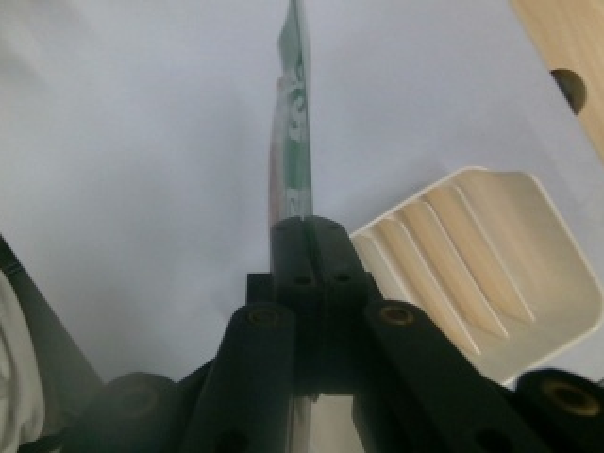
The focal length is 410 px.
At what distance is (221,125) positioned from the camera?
14.29 inches

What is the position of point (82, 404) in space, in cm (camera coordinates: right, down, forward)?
(-26.9, 21.9, 47.8)

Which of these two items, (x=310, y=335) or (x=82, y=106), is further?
(x=82, y=106)

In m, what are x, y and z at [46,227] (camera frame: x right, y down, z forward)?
(-0.237, 0.001, 0.360)

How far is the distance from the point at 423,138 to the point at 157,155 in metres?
0.239

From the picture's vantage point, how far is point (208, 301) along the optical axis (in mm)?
375

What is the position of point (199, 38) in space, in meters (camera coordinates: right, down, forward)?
(-0.091, -0.166, 0.355)

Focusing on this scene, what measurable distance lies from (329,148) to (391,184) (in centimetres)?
6.5

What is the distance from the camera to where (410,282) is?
1.217 feet

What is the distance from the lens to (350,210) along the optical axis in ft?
1.234

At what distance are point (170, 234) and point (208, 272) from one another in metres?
0.049

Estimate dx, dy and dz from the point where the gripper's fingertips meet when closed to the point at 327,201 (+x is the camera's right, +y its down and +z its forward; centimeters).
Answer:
(2.3, -2.9, 26.2)

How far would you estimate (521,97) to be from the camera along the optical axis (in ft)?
1.242

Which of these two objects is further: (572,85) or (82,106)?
(572,85)

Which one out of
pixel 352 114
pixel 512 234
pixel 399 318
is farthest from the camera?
pixel 352 114

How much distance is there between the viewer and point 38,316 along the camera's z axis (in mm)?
467

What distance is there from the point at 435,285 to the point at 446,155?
0.116 meters

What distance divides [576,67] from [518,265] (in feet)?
0.680

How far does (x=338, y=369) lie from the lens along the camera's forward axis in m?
0.085

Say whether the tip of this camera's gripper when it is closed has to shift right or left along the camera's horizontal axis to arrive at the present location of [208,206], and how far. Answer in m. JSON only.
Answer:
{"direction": "left", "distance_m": 0.084}

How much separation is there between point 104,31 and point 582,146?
438 millimetres

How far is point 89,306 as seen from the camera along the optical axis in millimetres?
369

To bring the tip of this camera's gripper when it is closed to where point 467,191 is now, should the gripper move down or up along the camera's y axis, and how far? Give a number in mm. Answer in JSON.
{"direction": "up", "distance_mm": 34}

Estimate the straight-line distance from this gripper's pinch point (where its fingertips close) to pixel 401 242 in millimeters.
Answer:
259

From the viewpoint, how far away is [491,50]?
0.373 meters

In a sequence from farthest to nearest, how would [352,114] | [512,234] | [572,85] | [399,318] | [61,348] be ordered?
[61,348]
[572,85]
[352,114]
[512,234]
[399,318]
